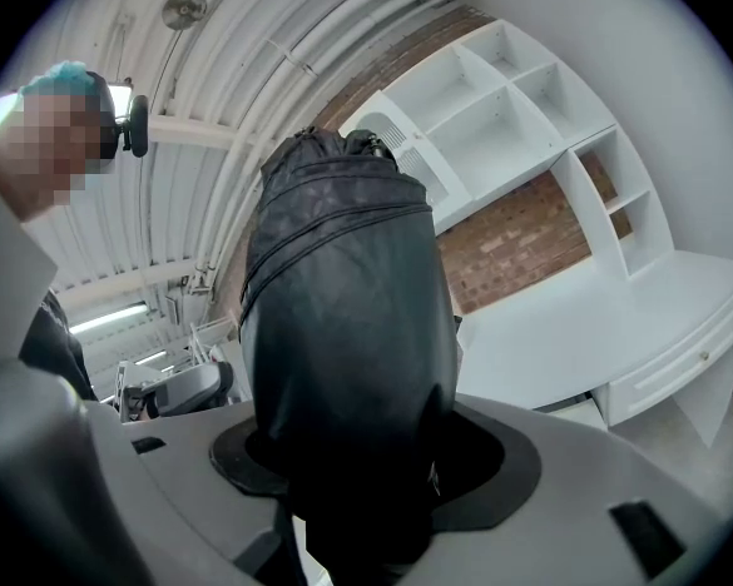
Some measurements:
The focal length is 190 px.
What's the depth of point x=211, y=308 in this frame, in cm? It's 299.6 cm away.
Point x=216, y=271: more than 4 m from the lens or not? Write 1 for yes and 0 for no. 0
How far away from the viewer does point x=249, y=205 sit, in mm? I'd say 1663 mm.
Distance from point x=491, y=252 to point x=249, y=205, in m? approx 2.095 m
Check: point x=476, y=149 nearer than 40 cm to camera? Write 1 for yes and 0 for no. 0
